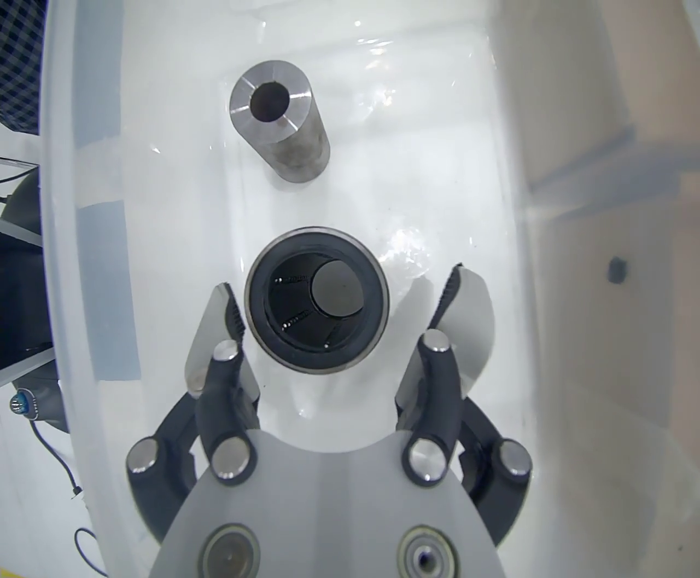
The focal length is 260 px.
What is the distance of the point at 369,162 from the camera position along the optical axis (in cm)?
15.3

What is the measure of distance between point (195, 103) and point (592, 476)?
29.9cm

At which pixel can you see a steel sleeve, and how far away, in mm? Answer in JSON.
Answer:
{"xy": [280, 128], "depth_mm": 109}

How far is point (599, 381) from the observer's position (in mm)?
101

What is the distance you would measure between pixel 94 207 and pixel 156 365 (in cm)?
12.1

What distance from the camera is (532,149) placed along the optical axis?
0.13 meters

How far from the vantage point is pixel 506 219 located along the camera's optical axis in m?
0.14

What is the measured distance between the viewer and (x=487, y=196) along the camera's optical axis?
0.14 meters

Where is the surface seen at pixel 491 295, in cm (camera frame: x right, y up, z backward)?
(8.7, -0.9, -14.5)

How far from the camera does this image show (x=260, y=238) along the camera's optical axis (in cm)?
16.3

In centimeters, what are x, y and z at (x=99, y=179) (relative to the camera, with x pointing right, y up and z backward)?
(-17.0, 7.1, -17.7)

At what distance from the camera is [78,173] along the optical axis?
17.9 cm

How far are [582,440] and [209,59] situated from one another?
0.30 meters

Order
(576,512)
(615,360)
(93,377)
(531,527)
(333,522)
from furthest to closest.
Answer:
1. (93,377)
2. (531,527)
3. (576,512)
4. (615,360)
5. (333,522)

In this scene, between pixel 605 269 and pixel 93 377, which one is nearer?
pixel 605 269

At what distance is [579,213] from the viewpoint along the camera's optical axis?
0.337 ft

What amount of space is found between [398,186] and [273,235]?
0.265ft

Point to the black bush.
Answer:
(318,306)

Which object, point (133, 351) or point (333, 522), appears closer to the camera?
point (333, 522)
